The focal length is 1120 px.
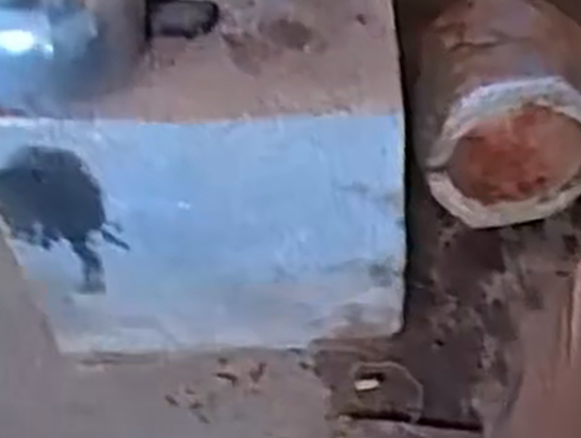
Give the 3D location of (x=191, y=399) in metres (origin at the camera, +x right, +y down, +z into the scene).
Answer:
(-0.103, 0.186, 1.160)

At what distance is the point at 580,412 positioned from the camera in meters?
0.540

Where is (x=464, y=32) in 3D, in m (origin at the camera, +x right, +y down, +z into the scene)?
(0.183, -0.196, 1.171)

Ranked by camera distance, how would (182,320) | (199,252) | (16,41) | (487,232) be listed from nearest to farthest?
(16,41), (199,252), (182,320), (487,232)

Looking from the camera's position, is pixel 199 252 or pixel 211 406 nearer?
pixel 199 252

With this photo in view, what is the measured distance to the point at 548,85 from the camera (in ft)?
3.576

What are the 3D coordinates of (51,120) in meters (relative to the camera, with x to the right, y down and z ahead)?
(-0.182, -0.075, 0.847)

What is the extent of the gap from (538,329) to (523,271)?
0.066 metres

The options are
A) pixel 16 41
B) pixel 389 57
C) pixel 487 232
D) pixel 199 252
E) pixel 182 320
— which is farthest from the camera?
pixel 487 232

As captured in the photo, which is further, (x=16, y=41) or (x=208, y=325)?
(x=208, y=325)

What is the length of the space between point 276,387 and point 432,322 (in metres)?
0.176

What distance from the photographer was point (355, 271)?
1.074 meters

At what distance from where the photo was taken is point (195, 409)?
45.45 inches

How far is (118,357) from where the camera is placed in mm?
1177

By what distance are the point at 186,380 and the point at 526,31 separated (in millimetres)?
505

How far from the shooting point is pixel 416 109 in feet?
3.720

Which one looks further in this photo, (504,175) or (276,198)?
(504,175)

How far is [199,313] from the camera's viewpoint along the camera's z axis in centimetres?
111.6

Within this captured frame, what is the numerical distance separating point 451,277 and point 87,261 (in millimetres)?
422

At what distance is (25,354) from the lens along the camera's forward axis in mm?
1187

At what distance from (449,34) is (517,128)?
0.158 m

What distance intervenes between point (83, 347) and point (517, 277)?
0.464 m

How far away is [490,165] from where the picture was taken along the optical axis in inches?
49.30
